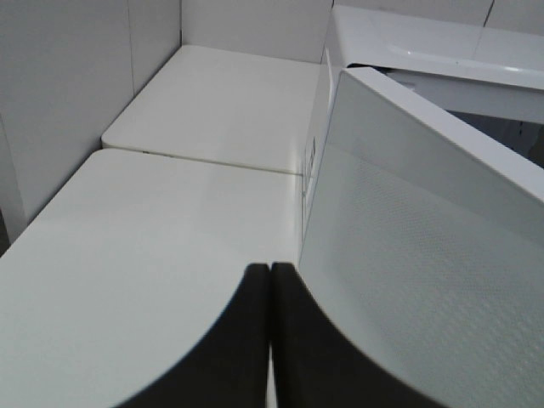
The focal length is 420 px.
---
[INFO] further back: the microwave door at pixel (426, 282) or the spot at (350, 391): The microwave door at pixel (426, 282)
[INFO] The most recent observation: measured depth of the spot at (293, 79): 999 millimeters
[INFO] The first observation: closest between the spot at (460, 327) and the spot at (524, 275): The spot at (524, 275)
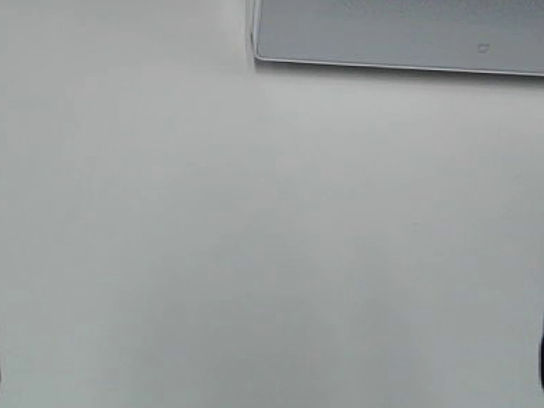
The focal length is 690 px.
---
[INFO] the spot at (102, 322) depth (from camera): 386 millimeters
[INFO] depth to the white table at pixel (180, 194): 444 millimeters
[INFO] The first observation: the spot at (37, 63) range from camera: 500 millimeters
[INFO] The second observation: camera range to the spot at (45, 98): 486 millimeters
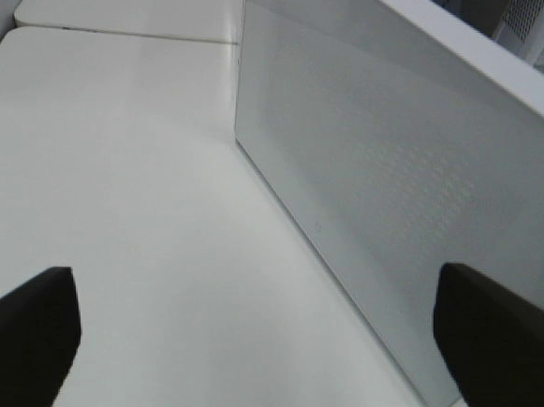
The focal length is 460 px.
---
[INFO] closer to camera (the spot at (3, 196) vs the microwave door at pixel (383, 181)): The microwave door at pixel (383, 181)
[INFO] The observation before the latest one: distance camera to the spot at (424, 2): 474 millimeters
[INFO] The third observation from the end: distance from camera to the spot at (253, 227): 543 millimeters
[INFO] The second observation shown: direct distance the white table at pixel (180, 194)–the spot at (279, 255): 77 millimeters
